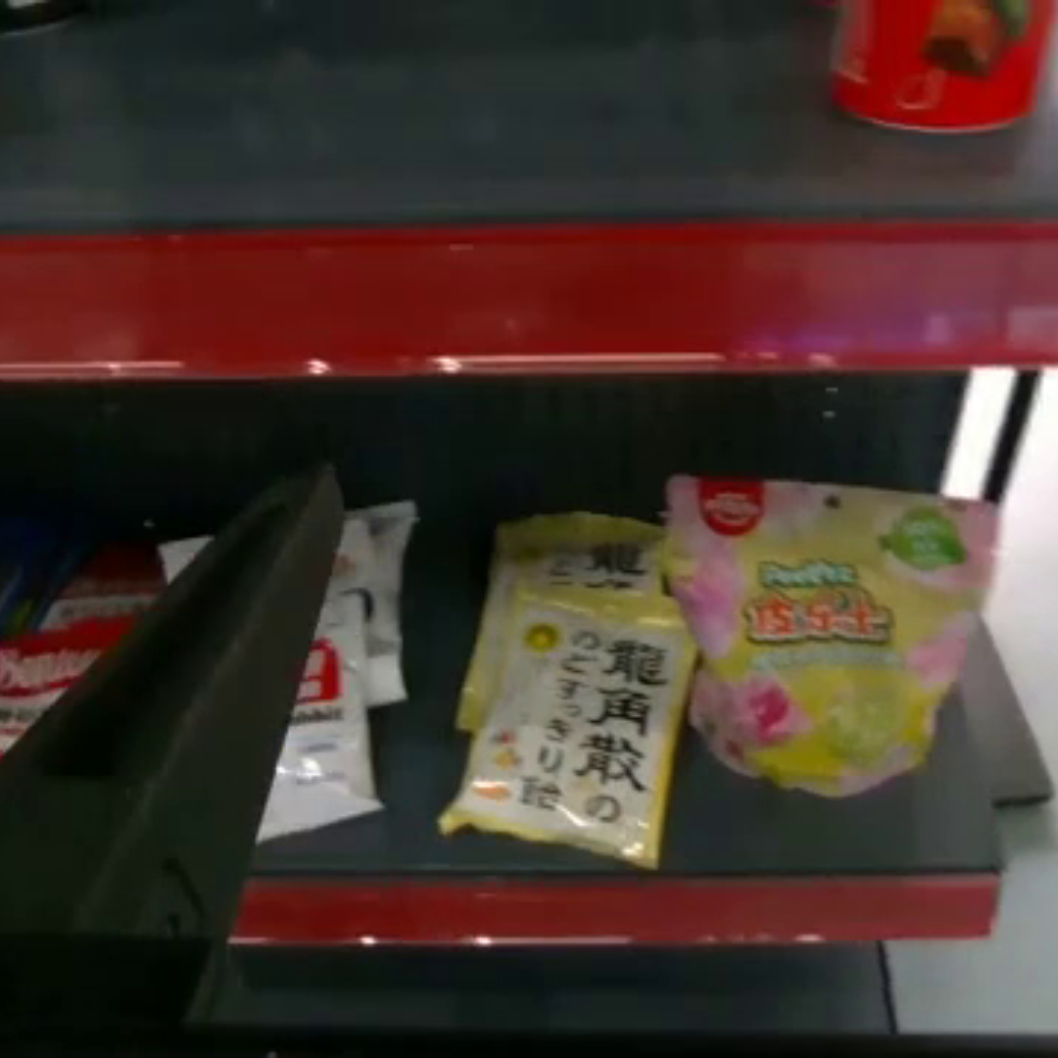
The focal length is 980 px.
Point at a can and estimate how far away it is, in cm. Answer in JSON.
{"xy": [941, 60], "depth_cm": 28.5}
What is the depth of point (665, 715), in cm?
62.1
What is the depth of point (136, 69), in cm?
37.2
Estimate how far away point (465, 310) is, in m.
0.270
